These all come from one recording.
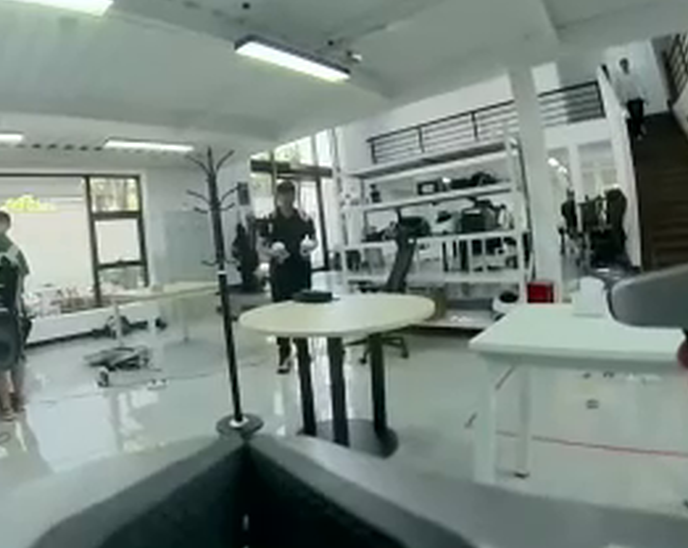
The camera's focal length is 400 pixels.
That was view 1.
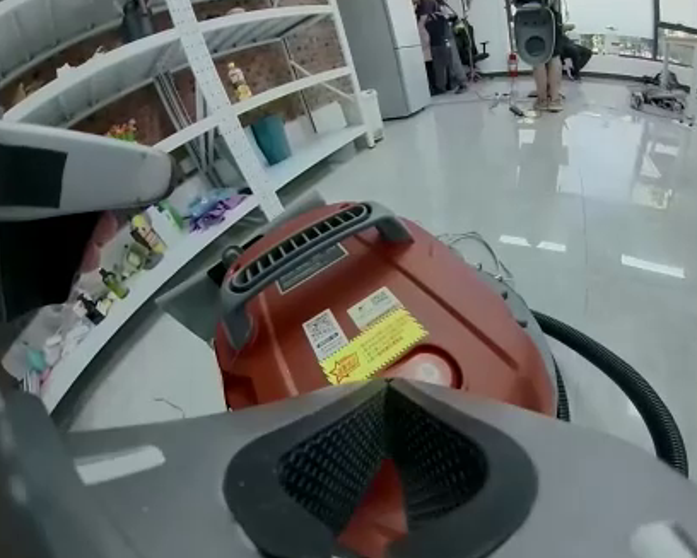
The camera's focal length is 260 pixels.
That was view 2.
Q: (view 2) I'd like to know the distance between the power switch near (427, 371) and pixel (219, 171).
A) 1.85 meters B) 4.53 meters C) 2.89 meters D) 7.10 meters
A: A)
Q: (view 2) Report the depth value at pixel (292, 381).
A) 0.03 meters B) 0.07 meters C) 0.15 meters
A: C)
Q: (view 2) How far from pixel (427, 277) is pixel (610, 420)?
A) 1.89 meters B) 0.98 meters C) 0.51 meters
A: C)
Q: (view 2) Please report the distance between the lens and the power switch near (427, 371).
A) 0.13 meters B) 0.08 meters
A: A)
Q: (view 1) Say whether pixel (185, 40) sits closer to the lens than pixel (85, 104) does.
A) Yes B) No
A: A)
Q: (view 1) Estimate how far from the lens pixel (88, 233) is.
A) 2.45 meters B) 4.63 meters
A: B)
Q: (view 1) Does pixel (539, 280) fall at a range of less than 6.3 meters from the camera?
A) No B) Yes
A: B)
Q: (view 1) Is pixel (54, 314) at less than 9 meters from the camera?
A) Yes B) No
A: A)
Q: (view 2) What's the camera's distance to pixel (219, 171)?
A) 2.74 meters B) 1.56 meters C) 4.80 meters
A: B)
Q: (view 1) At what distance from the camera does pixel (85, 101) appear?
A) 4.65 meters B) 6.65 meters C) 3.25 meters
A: C)
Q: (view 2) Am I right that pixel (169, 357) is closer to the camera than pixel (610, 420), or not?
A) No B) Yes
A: A)
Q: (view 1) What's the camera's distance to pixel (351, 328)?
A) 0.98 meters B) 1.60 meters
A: B)
